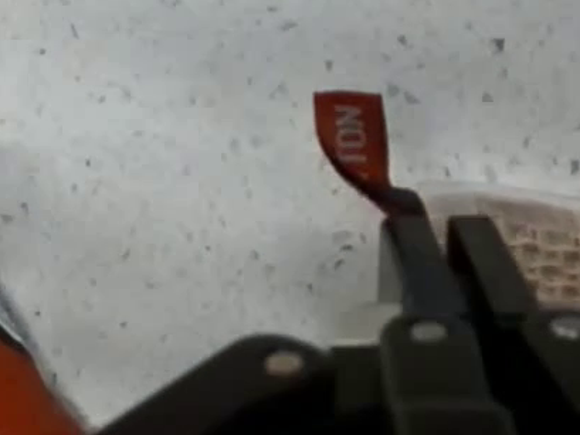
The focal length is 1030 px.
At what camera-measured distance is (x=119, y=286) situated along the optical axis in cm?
25.9

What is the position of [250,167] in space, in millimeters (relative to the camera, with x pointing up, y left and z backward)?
(11, 9, -233)

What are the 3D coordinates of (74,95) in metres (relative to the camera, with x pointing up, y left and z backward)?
(0.029, 0.052, -0.244)

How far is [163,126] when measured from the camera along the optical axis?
0.238 metres

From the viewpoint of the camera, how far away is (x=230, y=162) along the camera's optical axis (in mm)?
235

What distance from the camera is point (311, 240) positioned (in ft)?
0.767

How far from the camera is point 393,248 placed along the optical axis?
0.512ft

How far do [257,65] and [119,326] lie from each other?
81 millimetres

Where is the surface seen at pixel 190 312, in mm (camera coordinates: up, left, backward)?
(-23, 24, -253)

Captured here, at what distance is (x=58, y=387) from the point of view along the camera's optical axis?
27.8 cm

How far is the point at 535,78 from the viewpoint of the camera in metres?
0.202

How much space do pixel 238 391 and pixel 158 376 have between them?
15.4cm

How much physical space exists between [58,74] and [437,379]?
0.513 feet

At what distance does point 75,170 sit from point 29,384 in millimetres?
57

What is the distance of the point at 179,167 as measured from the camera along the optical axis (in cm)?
24.0

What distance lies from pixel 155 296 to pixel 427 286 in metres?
0.127

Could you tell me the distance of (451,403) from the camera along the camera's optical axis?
4.20 inches
